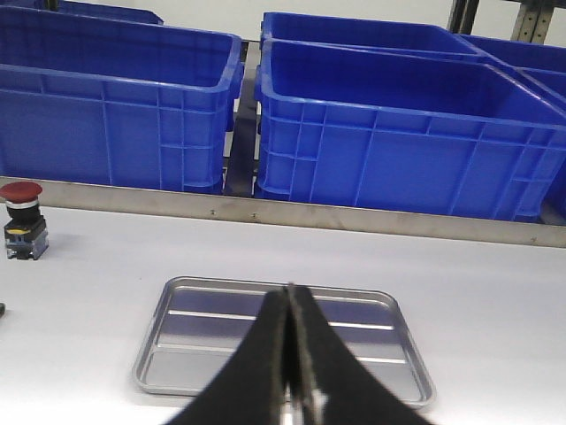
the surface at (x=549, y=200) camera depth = 67.2cm
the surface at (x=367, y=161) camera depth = 56.9cm
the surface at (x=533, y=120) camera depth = 64.7cm
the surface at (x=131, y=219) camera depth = 57.1cm
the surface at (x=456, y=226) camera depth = 61.4cm
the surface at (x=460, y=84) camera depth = 82.6cm
